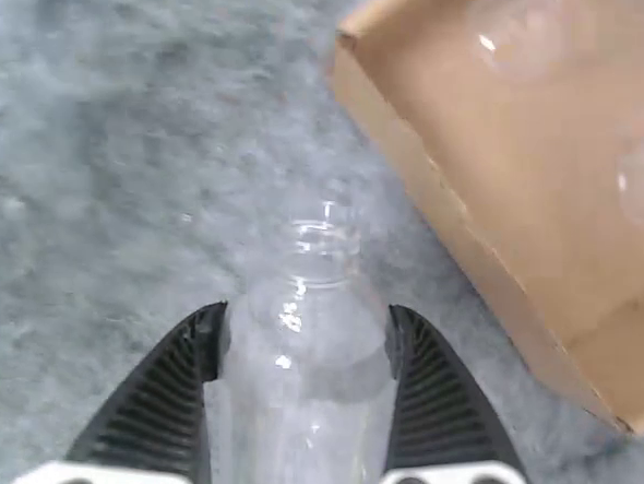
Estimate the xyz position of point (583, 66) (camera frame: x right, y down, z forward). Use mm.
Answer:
(109, -73, 208)

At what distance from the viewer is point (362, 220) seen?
20.5cm

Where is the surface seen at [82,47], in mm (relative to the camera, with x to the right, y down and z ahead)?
(-94, -76, 193)

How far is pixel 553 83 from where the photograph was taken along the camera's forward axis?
0.683ft

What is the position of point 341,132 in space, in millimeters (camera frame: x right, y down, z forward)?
(8, -45, 202)

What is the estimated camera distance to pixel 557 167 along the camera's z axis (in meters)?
0.21

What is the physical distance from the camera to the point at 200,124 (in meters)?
0.20

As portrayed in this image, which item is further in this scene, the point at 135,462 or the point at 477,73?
the point at 477,73

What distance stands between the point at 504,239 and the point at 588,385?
6.6 cm

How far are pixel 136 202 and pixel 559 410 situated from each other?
19.8 cm

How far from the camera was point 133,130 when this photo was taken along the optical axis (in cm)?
19.6

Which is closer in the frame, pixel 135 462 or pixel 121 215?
pixel 135 462

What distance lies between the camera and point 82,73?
0.19m

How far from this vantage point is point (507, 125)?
20.9cm

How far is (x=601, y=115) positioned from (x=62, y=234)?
22.6cm

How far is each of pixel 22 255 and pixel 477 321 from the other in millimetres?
187

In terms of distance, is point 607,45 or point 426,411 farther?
point 607,45

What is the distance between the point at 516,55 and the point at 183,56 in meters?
0.14

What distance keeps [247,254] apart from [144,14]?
0.10 m

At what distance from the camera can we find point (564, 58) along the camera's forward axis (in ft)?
0.68

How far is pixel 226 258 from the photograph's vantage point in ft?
0.66
